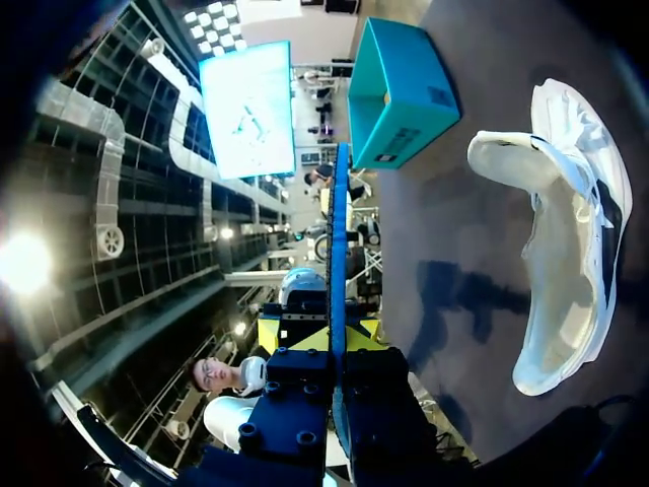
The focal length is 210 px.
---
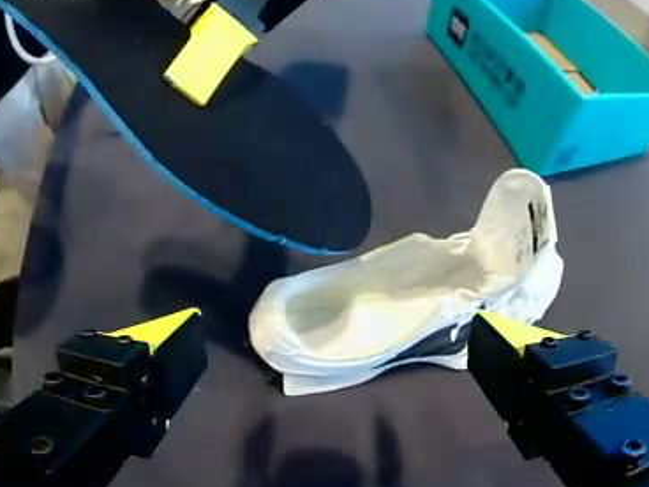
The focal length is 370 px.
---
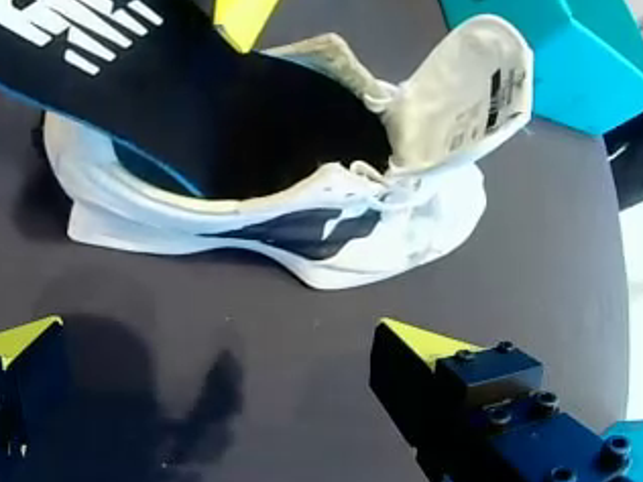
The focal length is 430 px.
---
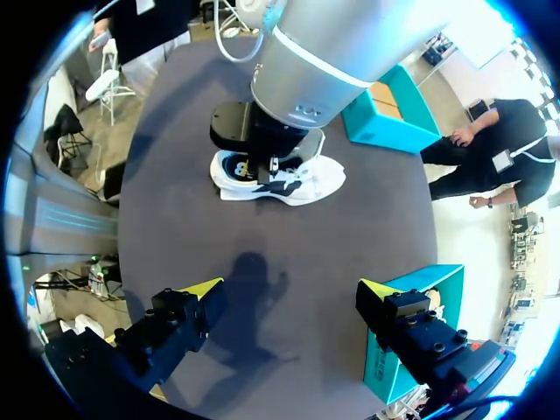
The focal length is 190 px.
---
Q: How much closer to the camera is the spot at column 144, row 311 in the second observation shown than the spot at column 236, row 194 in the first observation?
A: 21.1 feet
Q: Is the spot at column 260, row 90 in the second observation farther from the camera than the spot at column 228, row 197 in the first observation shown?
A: no
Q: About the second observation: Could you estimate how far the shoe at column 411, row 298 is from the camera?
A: 1.0 feet
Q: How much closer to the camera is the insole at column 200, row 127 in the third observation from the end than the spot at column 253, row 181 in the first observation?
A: 22.5 feet
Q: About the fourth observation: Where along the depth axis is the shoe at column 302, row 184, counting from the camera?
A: 1.2 feet
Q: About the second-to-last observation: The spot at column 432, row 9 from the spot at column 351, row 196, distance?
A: 1.1 feet
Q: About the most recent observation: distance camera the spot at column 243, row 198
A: 1.3 feet
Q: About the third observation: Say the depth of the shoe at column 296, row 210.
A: 0.6 feet
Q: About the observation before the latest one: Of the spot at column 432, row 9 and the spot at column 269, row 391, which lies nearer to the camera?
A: the spot at column 269, row 391
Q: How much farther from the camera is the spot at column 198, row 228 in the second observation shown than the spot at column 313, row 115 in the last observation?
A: 0.8 feet
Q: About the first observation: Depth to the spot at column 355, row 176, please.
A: 12.8 feet
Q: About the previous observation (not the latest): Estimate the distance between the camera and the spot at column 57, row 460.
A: 0.6 feet
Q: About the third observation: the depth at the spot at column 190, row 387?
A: 0.8 feet
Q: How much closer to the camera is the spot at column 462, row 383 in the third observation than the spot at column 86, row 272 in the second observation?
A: 0.9 feet
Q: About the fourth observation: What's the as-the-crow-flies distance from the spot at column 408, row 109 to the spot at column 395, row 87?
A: 0.4 feet
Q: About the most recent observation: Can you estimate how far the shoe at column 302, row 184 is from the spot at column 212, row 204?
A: 0.7 feet
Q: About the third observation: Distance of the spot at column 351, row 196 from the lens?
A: 0.6 feet
